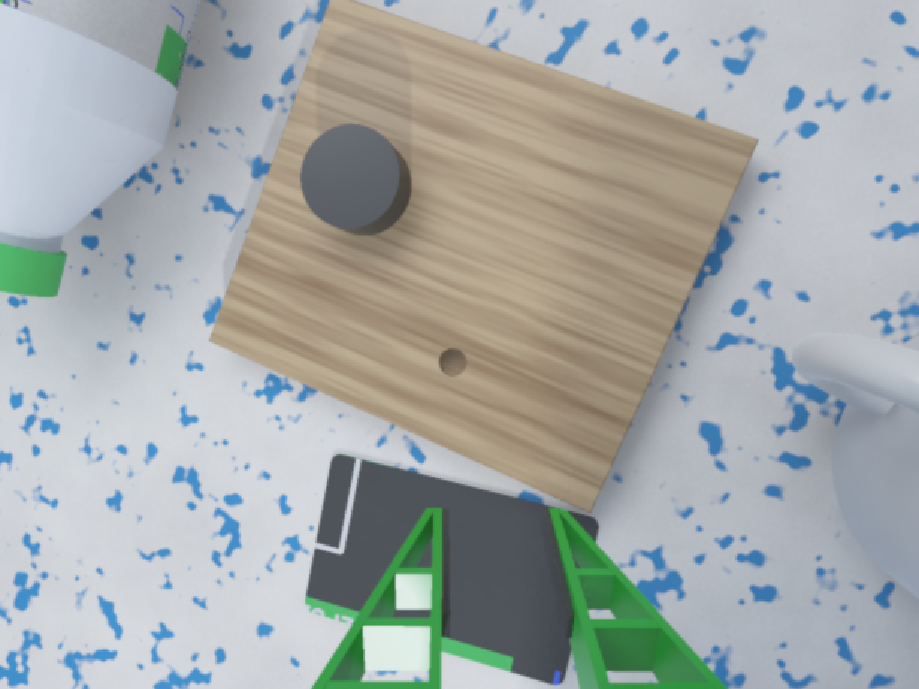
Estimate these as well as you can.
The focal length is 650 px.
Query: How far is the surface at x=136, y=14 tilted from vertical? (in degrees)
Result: Roughly 18°.
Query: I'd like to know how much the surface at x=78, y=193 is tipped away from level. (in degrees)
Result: Roughly 85°.
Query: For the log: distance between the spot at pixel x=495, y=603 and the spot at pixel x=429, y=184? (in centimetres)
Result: Roughly 13cm.
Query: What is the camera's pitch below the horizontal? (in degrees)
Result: Roughly 80°.
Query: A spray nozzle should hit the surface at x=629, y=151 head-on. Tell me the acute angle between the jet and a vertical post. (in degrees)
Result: Roughly 0°.
